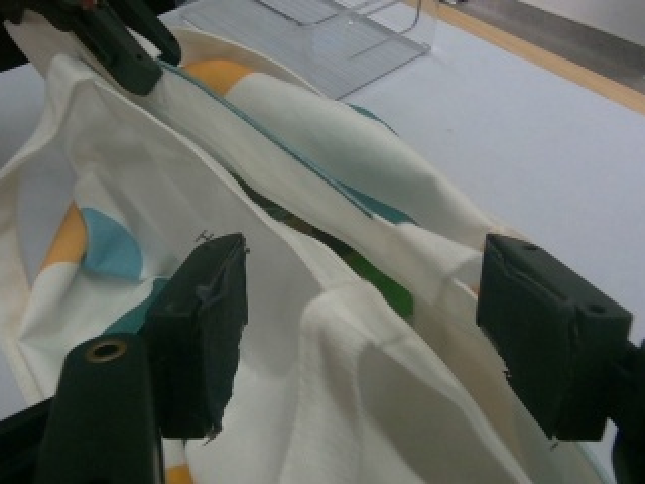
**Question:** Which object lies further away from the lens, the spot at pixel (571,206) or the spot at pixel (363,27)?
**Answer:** The spot at pixel (363,27) is further away.

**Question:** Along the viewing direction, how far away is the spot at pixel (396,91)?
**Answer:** Roughly 39 centimetres from the viewpoint.

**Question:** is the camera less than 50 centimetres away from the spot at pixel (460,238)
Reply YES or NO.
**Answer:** YES

